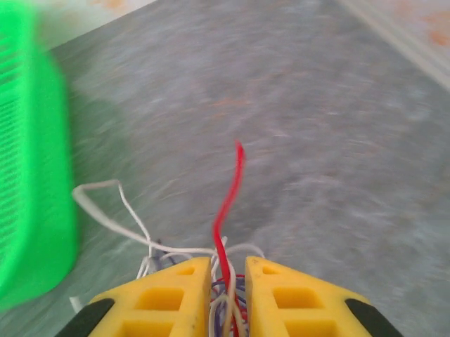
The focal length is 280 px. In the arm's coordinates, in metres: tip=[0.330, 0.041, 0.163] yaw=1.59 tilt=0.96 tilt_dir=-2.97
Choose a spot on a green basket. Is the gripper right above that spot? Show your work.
Green basket: at (35, 175)
Where the gripper would land: (267, 294)
Gap right in the picture ~ -0.156 m
Gap up in the picture ~ 0.076 m
Picture right, in the arm's axes = (cos(yaw), sin(yaw)) = (cos(1.59), sin(1.59)) = (-0.019, 1.000)
Picture up, in the arm's axes = (-sin(yaw), cos(yaw)) = (-1.000, -0.019)
Move = gap right * picture right + gap up * picture up = -0.156 * (-0.019, 1.000) + 0.076 * (-1.000, -0.019) = (-0.073, -0.157) m
Goal = tip + move = (0.330, 0.041) + (-0.073, -0.157) = (0.257, -0.116) m
Distance to move = sqrt((-0.073)**2 + (-0.157)**2) = 0.173 m
Lined up (within 0.02 m)? 0.173 >= 0.02, so no
